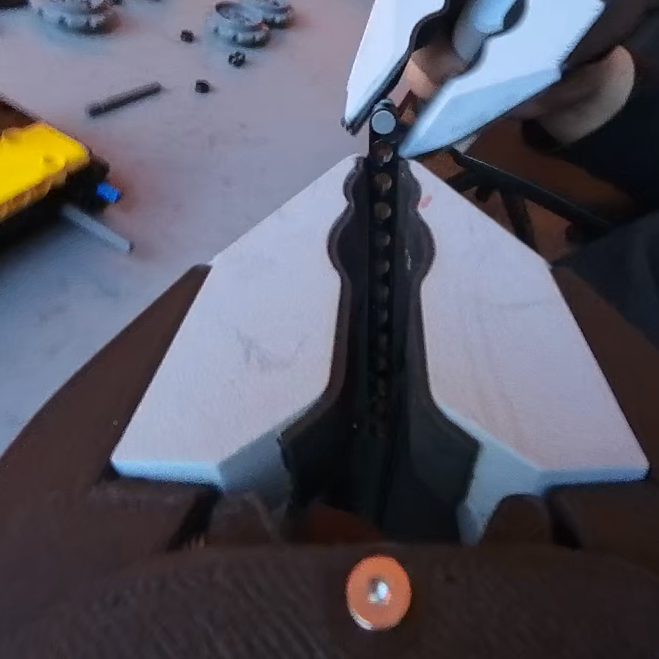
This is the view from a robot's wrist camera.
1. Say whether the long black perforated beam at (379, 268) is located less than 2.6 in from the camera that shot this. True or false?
False.
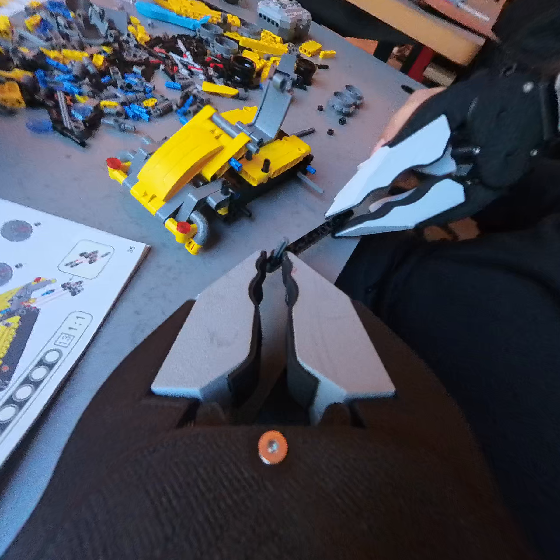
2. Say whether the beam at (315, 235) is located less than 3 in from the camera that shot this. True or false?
False.
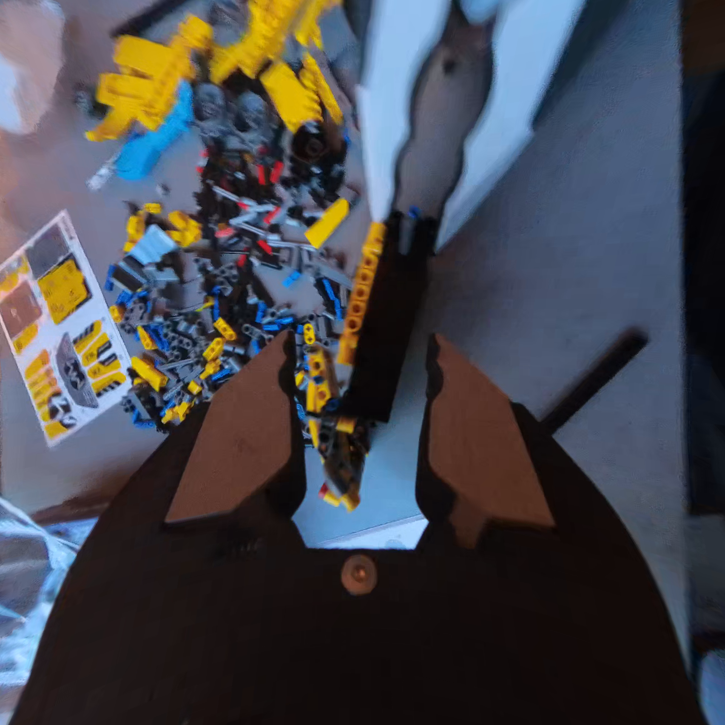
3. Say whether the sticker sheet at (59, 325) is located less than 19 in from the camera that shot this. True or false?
True.
